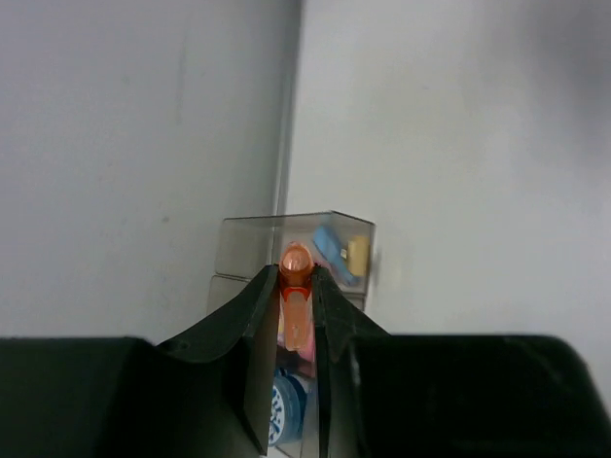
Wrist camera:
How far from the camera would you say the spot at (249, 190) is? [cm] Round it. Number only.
58
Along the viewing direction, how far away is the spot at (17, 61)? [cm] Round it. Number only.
41
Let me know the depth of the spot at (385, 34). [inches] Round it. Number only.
18
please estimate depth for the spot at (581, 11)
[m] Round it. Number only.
0.29
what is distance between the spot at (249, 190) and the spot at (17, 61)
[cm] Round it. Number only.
30
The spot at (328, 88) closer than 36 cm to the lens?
no
